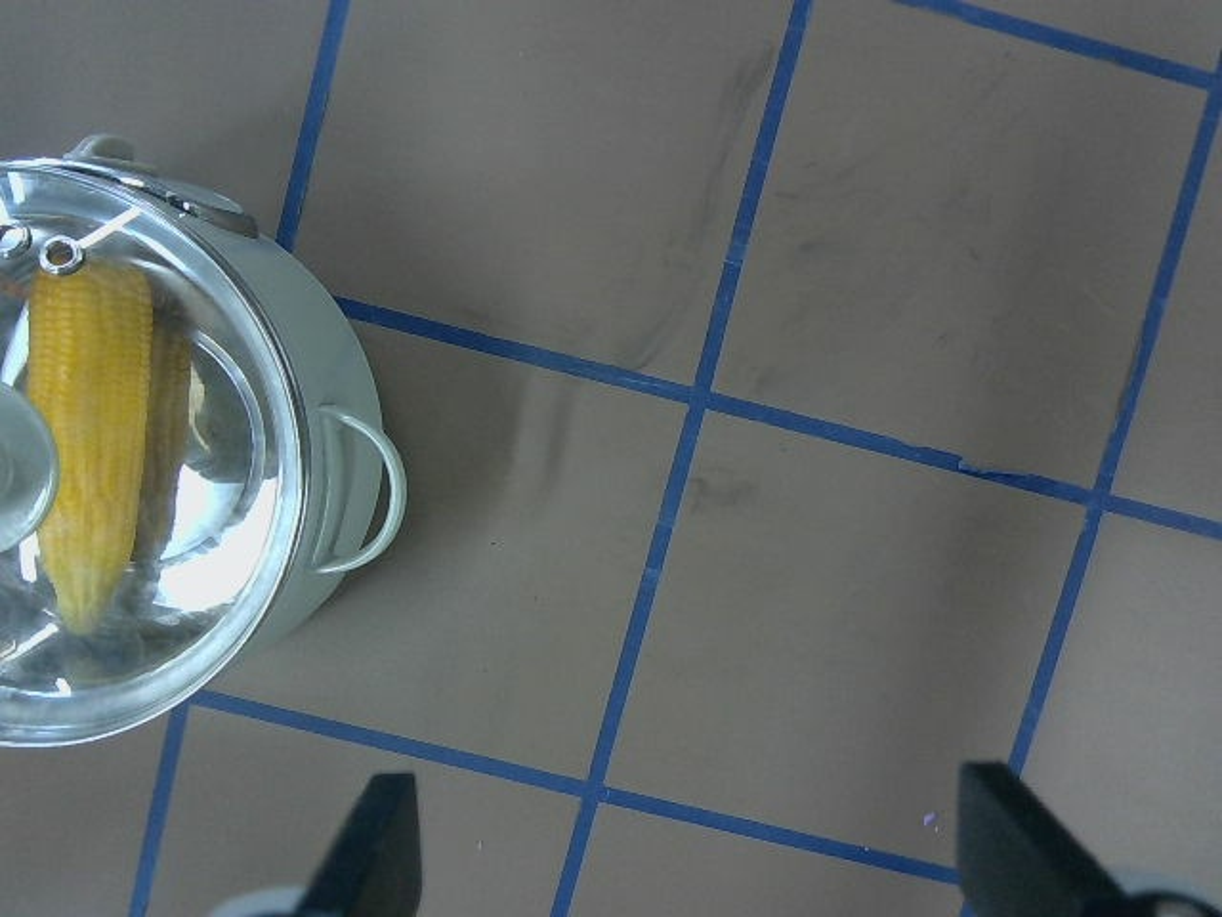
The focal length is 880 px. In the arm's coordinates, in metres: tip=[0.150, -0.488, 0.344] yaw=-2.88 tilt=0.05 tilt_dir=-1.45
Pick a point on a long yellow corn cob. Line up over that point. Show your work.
Long yellow corn cob: at (90, 316)
Spot straight below the gripper: (634, 533)
Gap right in the picture ~ -0.248 m
Gap up in the picture ~ 0.115 m
Picture right, in the arm's axes = (cos(yaw), sin(yaw)) = (cos(-2.88), sin(-2.88)) = (-0.966, -0.259)
Picture up, in the arm's axes = (-sin(yaw), cos(yaw)) = (0.259, -0.966)
Move = gap right * picture right + gap up * picture up = -0.248 * (-0.966, -0.259) + 0.115 * (0.259, -0.966) = (0.269, -0.047) m
Target = tip + move = (0.150, -0.488) + (0.269, -0.047) = (0.419, -0.535) m
Length of the move = sqrt(0.269**2 + (-0.047)**2) = 0.273 m
Lined up to begin with (within 0.02 m)? 0.273 >= 0.02, so no
